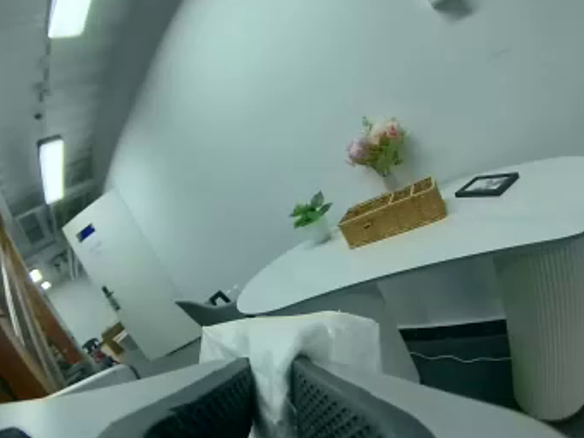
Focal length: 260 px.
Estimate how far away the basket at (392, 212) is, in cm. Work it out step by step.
True size ≈ 31.4 cm
Edge pixels: (343, 233), (441, 195)
Size in pixels = √((441 - 343)² + (233 - 195)²) = 105 px
Distance = focal length × true size / size in pixels = 260 × 31.4 / 105 = 77.8 cm
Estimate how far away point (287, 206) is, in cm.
138.8
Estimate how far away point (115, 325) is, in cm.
328.9
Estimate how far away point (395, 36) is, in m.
0.75
